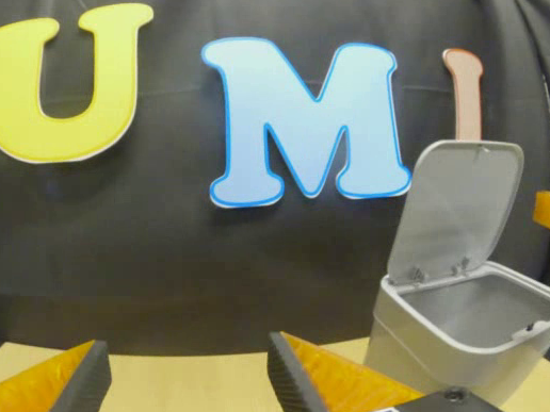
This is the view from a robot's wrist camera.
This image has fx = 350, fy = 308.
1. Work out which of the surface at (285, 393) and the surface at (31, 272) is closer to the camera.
the surface at (285, 393)
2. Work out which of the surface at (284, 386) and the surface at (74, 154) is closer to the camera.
the surface at (284, 386)
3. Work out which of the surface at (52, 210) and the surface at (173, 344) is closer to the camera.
the surface at (52, 210)
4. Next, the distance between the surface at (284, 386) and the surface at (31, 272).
~61.9 cm
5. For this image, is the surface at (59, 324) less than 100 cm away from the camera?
yes
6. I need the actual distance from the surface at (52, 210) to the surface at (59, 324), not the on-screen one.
~27.2 cm
